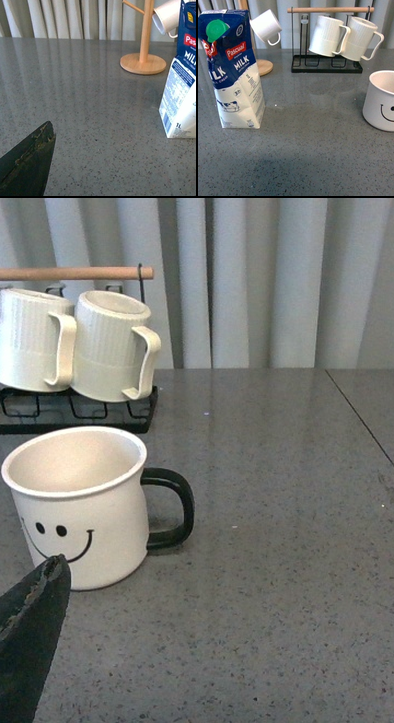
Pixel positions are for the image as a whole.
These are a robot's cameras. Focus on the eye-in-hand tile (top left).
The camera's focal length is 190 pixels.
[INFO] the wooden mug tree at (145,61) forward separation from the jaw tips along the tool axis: 16 inches
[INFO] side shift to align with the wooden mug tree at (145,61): 3 inches to the right
